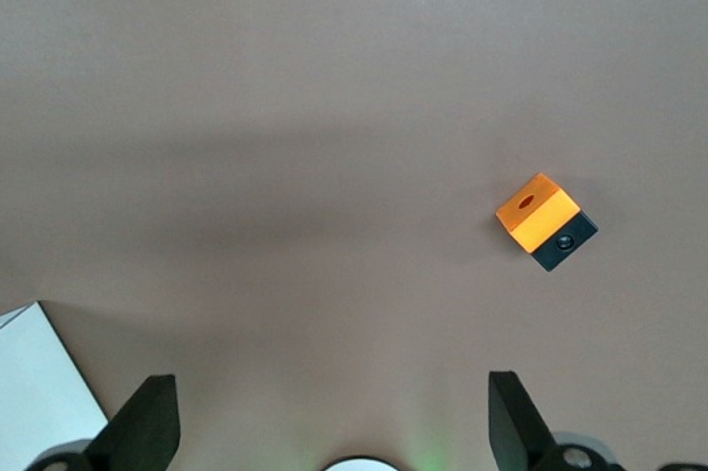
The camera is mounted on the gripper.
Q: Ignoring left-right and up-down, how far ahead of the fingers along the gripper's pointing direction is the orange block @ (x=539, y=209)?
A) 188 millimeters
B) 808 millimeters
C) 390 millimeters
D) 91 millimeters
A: C
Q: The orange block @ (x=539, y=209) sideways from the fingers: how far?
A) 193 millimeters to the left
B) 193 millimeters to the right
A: B
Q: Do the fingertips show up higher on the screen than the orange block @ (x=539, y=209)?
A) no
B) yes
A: A
